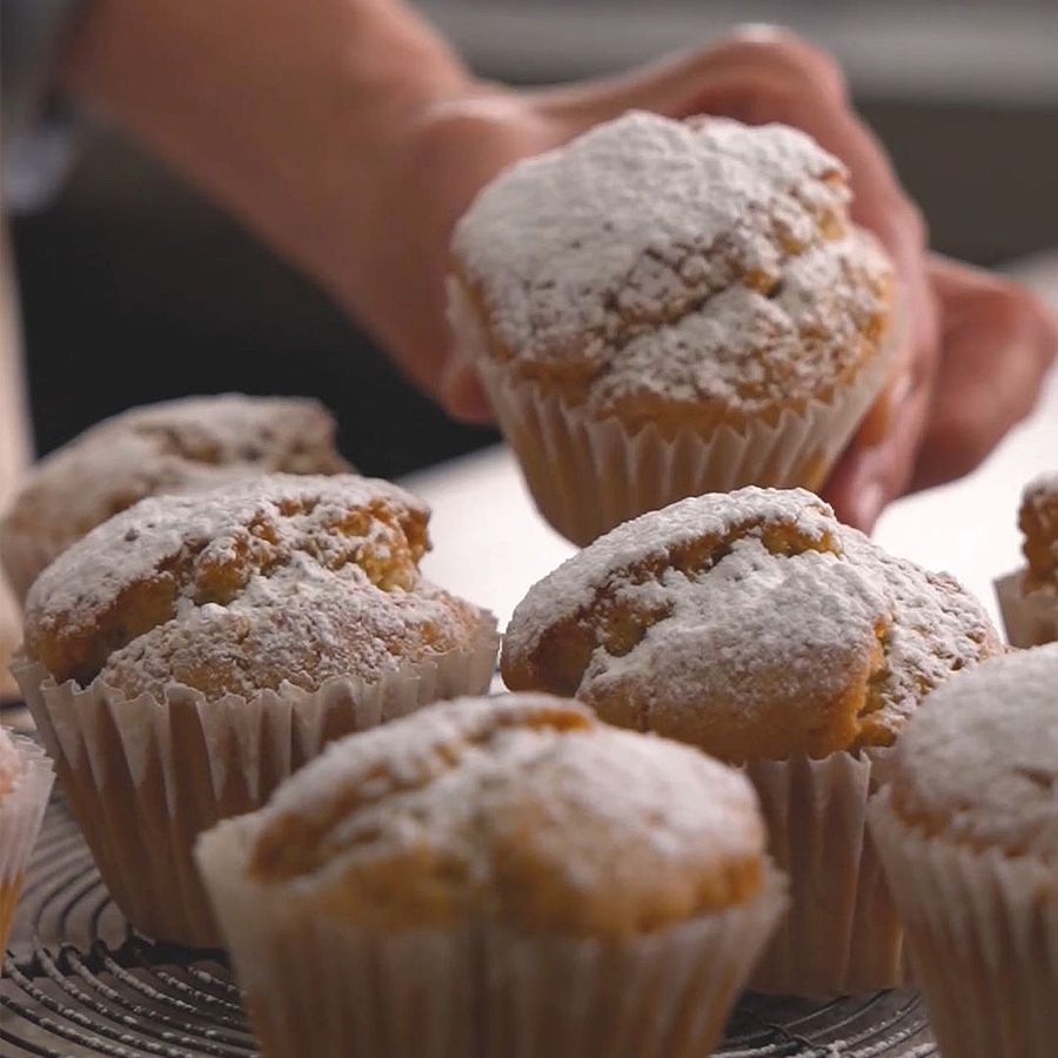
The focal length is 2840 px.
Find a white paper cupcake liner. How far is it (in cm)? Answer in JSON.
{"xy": [208, 767], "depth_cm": 41.2}
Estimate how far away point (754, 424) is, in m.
0.445
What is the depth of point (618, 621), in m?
0.386
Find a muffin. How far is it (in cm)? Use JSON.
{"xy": [765, 685], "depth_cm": 37.4}
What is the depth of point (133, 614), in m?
0.410
